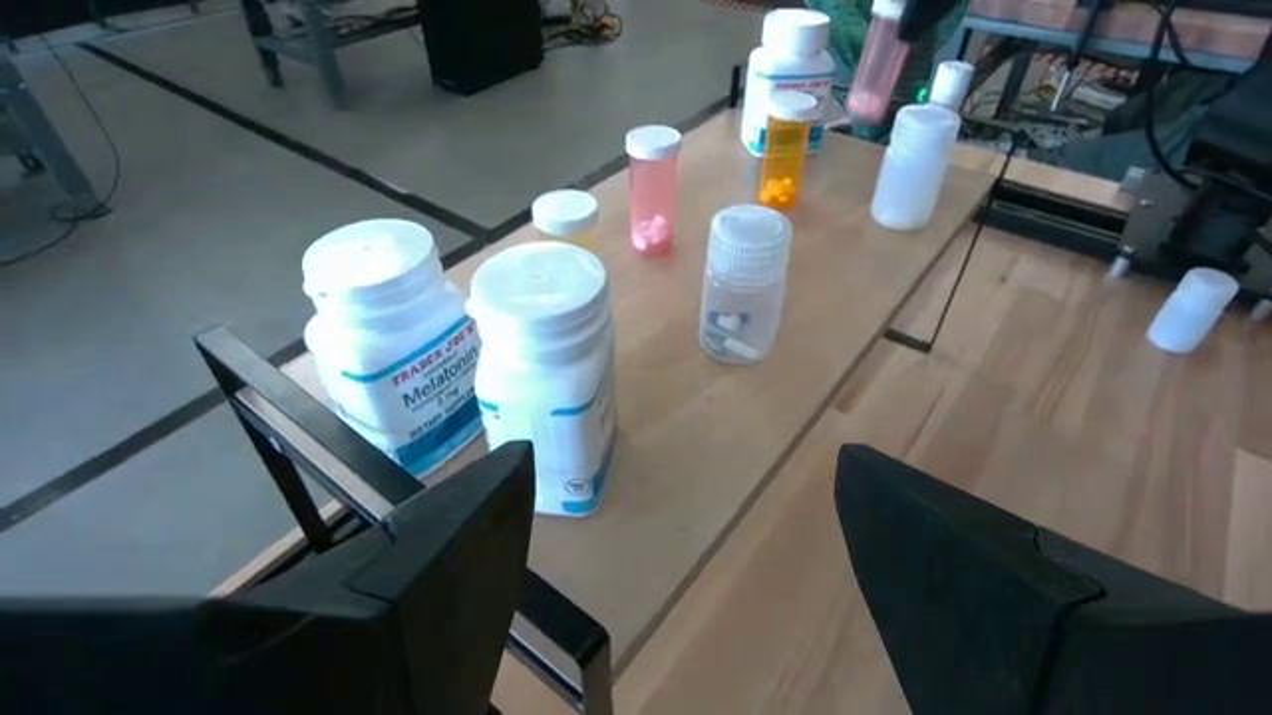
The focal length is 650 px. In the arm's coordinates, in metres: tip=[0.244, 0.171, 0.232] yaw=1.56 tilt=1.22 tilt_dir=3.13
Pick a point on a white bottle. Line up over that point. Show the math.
White bottle: pixel (390, 334)
Spot straight below the gripper: below the picture
Offset right in the picture ~ -0.087 m
Offset up in the picture ~ 0.083 m
Picture right, in the arm's axes = (cos(yaw), sin(yaw)) = (cos(1.56), sin(1.56)) = (0.011, 1.000)
Picture up, in the arm's axes = (-sin(yaw), cos(yaw)) = (-1.000, 0.011)
Move = offset right * picture right + offset up * picture up = -0.087 * (0.011, 1.000) + 0.083 * (-1.000, 0.011) = (-0.084, -0.086) m
Goal = tip + move = (0.244, 0.171) + (-0.084, -0.086) = (0.160, 0.085) m
Length of the move = sqrt((-0.084)**2 + (-0.086)**2) = 0.120 m
Lined up before the move (within 0.02 m)? 0.120 >= 0.02, so no
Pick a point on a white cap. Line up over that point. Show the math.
White cap: pixel (563, 209)
Spot straight below the gripper: below the picture
Offset right in the picture ~ -0.042 m
Offset up in the picture ~ 0.167 m
Picture right, in the arm's axes = (cos(yaw), sin(yaw)) = (cos(1.56), sin(1.56)) = (0.011, 1.000)
Picture up, in the arm's axes = (-sin(yaw), cos(yaw)) = (-1.000, 0.011)
Move = offset right * picture right + offset up * picture up = -0.042 * (0.011, 1.000) + 0.167 * (-1.000, 0.011) = (-0.167, -0.040) m
Goal = tip + move = (0.244, 0.171) + (-0.167, -0.040) = (0.077, 0.131) m
Length of the move = sqrt((-0.167)**2 + (-0.040)**2) = 0.172 m
Lined up before the move (within 0.02 m)? 0.172 >= 0.02, so no
